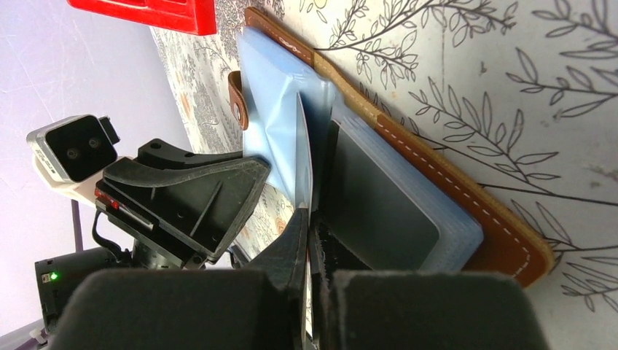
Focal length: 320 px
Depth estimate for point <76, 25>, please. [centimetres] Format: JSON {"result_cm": 55.1}
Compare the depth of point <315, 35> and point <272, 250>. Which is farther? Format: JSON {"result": "point <315, 35>"}
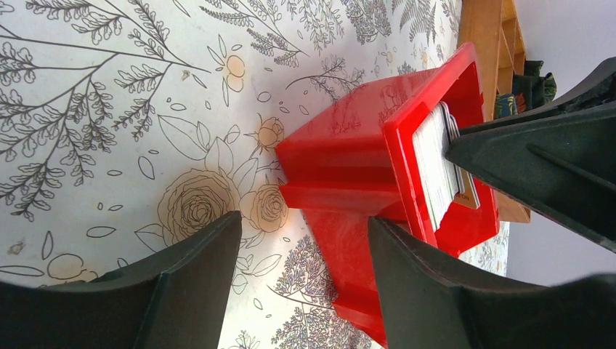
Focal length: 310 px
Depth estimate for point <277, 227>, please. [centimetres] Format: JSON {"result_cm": 17.2}
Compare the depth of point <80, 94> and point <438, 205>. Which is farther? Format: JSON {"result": "point <438, 205>"}
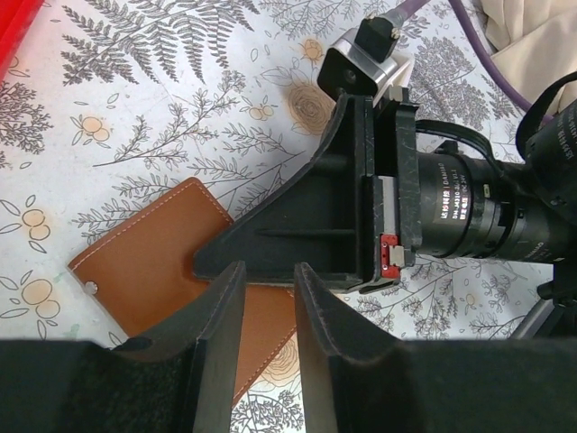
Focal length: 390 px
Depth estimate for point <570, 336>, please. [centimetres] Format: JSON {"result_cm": 32.6}
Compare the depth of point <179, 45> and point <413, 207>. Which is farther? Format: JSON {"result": "point <179, 45>"}
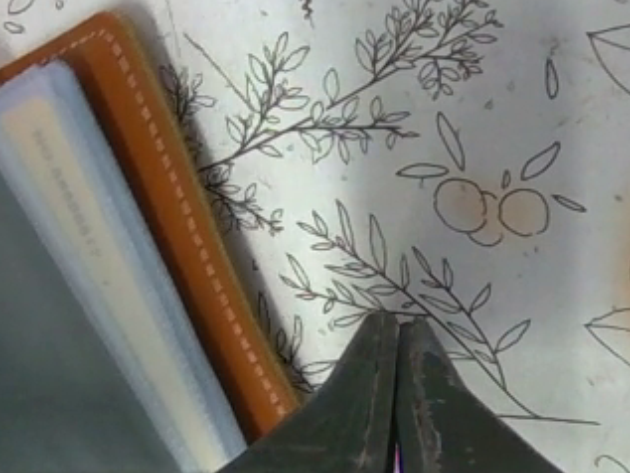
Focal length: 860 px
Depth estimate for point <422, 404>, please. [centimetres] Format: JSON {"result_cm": 10.1}
